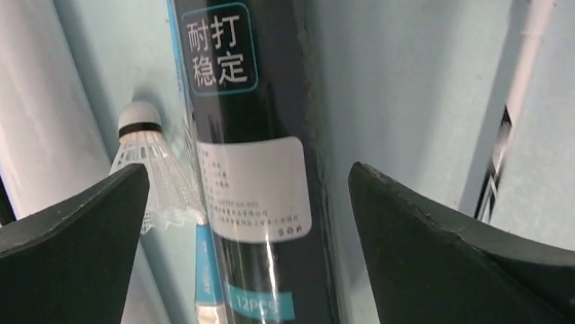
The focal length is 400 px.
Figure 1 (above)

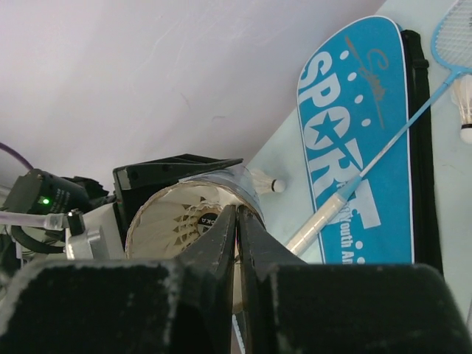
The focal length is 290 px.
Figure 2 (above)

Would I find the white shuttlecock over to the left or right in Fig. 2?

right

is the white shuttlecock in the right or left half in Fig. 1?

left

